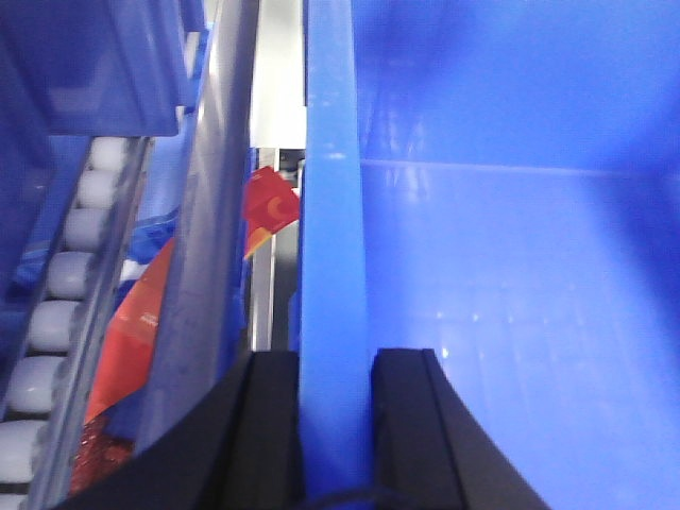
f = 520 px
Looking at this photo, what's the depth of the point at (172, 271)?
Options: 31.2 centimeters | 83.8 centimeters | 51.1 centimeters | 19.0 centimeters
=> 31.2 centimeters
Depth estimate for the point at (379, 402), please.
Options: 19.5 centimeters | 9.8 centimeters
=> 9.8 centimeters
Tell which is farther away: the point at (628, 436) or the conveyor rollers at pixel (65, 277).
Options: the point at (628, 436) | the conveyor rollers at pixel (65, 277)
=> the conveyor rollers at pixel (65, 277)
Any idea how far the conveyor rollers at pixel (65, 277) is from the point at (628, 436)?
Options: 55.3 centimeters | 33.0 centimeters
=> 33.0 centimeters
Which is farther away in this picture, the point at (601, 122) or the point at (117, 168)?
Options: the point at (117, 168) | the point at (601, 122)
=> the point at (117, 168)
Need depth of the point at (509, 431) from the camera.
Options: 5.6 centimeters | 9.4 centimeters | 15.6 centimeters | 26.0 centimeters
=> 26.0 centimeters
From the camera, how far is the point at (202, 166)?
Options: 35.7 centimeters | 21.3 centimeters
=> 35.7 centimeters
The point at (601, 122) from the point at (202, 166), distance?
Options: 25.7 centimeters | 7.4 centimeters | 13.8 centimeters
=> 25.7 centimeters
